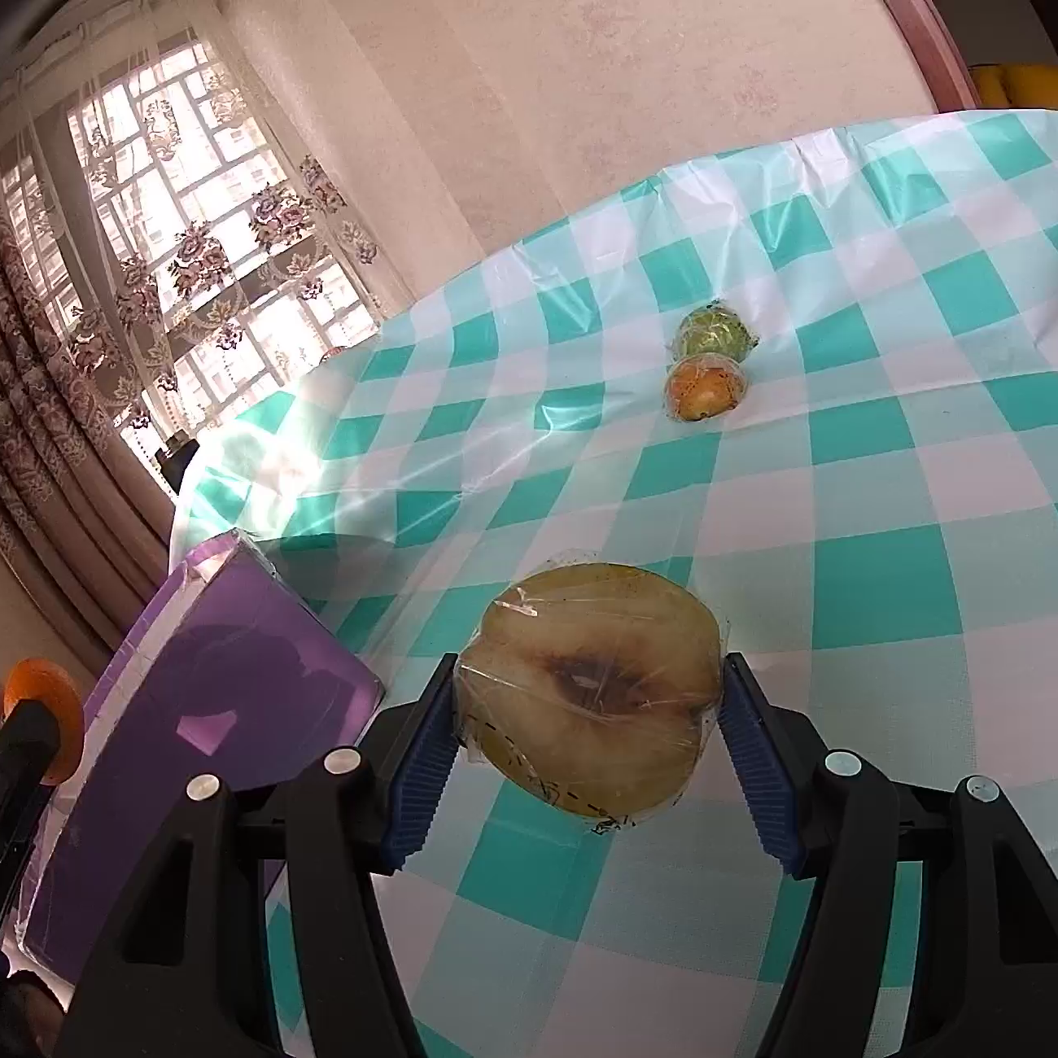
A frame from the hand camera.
Guess how far the box @ [224, 676] is from the lens. Answer in centimetres. The estimated depth of the box @ [224, 676] from the camera is 18.1cm.
Estimate the plastic-wrapped halved yellow-brown fruit @ [590, 692]'s real width, not how big it looks in the image. Answer in centimetres. To grasp the plastic-wrapped halved yellow-brown fruit @ [590, 692], the gripper must open about 6.0cm.
What's the range from the camera to the plastic-wrapped halved yellow-brown fruit @ [590, 692], in centimetres? Looking through the camera, the plastic-wrapped halved yellow-brown fruit @ [590, 692] is about 10.6cm away.
